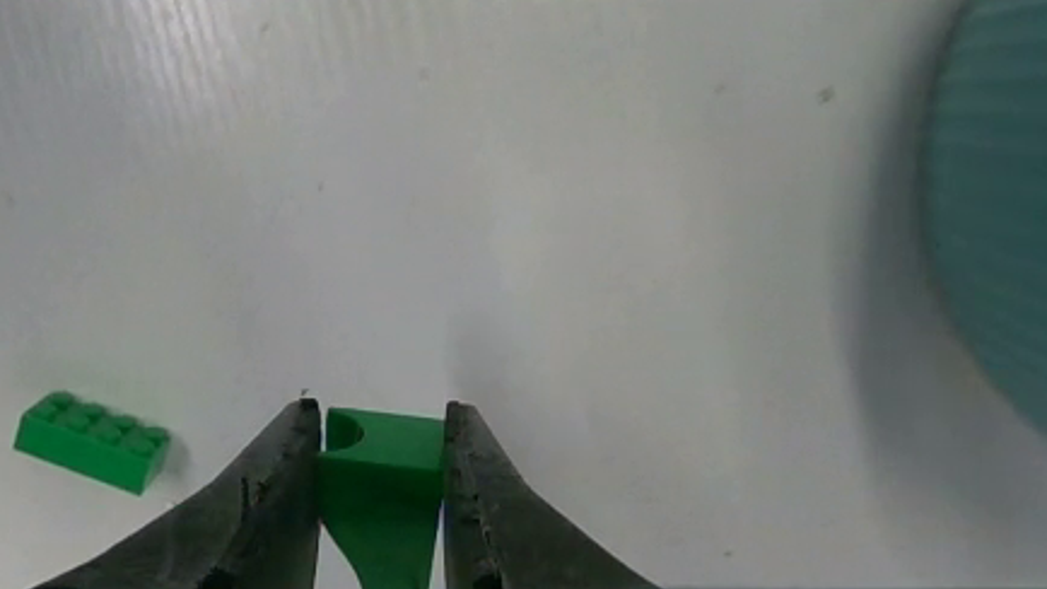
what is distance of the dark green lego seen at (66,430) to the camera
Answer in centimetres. about 21.8 centimetres
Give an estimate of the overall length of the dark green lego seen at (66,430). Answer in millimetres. about 33 millimetres
